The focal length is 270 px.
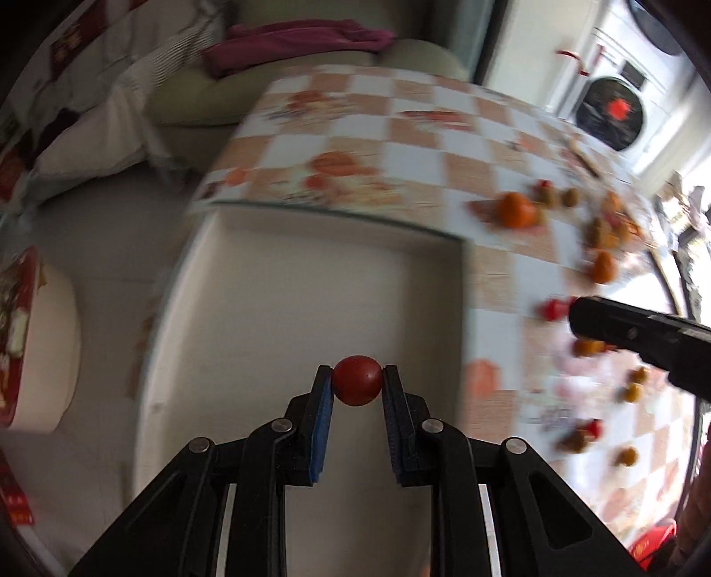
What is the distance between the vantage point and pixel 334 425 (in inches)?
6.54

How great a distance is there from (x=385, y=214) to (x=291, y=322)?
0.404 ft

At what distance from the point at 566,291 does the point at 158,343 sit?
35.3 cm

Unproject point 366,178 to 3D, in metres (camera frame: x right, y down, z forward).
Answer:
(0.008, -0.121, 0.248)

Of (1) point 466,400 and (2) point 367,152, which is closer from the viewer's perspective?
(1) point 466,400

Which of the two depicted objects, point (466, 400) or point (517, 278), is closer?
point (466, 400)

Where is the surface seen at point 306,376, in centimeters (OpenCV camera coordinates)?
(-3.5, 4.9, 17.7)

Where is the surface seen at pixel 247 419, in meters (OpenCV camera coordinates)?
(-0.075, 0.079, 0.164)

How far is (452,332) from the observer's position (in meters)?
0.189

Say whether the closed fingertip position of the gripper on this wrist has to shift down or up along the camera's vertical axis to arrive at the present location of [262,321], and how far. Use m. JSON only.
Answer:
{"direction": "up", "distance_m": 0.022}

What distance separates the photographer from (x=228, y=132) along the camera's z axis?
0.640 metres

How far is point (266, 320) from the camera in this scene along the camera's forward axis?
19.1 centimetres

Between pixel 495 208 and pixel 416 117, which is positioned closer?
pixel 495 208

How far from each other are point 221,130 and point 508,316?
86.8cm

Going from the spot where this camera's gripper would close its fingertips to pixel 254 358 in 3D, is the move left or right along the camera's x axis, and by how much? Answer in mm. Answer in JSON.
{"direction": "left", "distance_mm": 72}

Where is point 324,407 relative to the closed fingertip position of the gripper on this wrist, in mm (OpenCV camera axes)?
(-12, 5, -33)

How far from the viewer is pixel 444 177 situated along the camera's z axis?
25.4 cm

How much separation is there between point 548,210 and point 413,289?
0.210 m

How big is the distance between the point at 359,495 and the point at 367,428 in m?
0.049

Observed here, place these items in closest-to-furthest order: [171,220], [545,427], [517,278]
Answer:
[545,427] → [517,278] → [171,220]

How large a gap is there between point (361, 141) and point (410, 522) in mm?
358

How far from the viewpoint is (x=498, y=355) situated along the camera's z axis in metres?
0.192

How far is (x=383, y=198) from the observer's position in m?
0.239

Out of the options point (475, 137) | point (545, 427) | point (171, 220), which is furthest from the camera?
point (171, 220)

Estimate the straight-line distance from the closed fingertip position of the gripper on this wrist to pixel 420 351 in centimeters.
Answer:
7.2

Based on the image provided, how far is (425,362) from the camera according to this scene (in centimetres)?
18.4

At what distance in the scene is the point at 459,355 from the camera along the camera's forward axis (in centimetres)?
16.6
